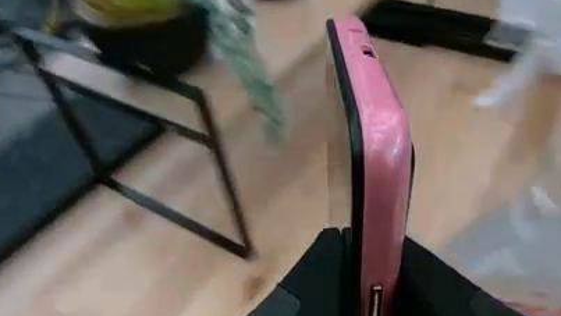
From where the picture was taken, the surface at [277, 99] is about 344 millimetres away.
Of the surface at [499, 160] and the surface at [302, 102], the one with the larger depth is the surface at [302, 102].
Looking at the surface at [84, 291] and the surface at [35, 195], the one further back is the surface at [35, 195].
Of the surface at [114, 309] and the surface at [138, 188], the lower depth value goes to the surface at [114, 309].
